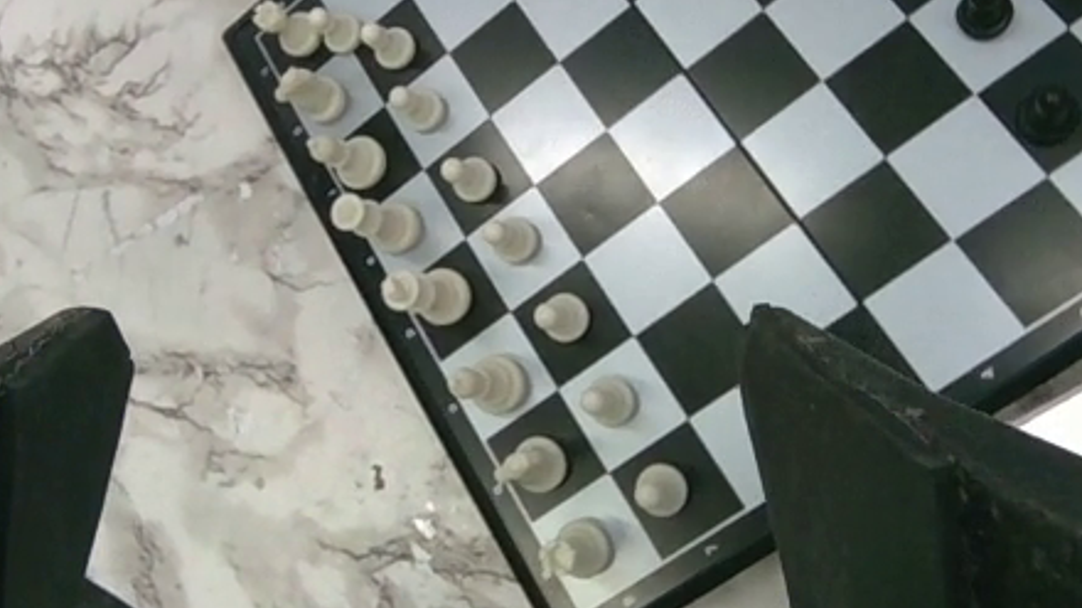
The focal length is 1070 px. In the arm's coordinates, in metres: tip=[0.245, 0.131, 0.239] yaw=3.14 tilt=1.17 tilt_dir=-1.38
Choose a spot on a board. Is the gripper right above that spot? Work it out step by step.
Board: at (731, 99)
Going straight down, the gripper lands at: (744, 409)
Offset right in the picture ≈ 0.007 m
Offset up in the picture ≈ 0.098 m
Picture right, in the arm's axes = (cos(yaw), sin(yaw)) = (cos(3.14), sin(3.14)) = (-1.000, 0.002)
Picture up, in the arm's axes = (-sin(yaw), cos(yaw)) = (-0.002, -1.000)
Move = offset right · picture right + offset up · picture up = 0.007 · (-1.000, 0.002) + 0.098 · (-0.002, -1.000) = (-0.007, -0.098) m
Target = tip + move = (0.245, 0.131) + (-0.007, -0.098) = (0.238, 0.033) m
Length of the move = √((-0.007)² + (-0.098)²) = 0.098 m
Lined up (within 0.02 m)? 0.098 ≥ 0.02, so no
